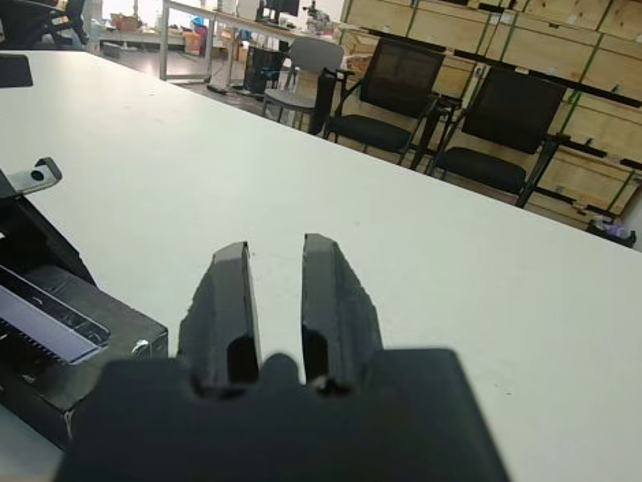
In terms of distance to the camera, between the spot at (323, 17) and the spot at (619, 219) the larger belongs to the spot at (323, 17).
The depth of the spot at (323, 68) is 2.3 metres.
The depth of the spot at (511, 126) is 2.3 metres.
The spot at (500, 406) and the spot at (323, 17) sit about 3.5 metres from each other.
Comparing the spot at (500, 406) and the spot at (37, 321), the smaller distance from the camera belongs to the spot at (37, 321).
